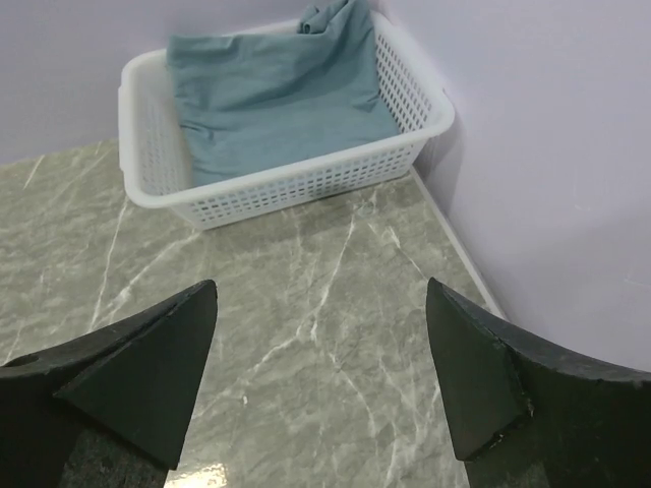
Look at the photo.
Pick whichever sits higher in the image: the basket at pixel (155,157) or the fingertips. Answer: In the image, the basket at pixel (155,157) appears higher than the fingertips.
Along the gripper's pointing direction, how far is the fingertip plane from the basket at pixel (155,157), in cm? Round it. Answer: The axial distance from the jaws to the basket is 28 cm.
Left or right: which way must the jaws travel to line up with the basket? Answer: In this image, the basket sits on the gripper's left.
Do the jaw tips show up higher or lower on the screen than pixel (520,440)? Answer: The jaw tips are higher in the image.
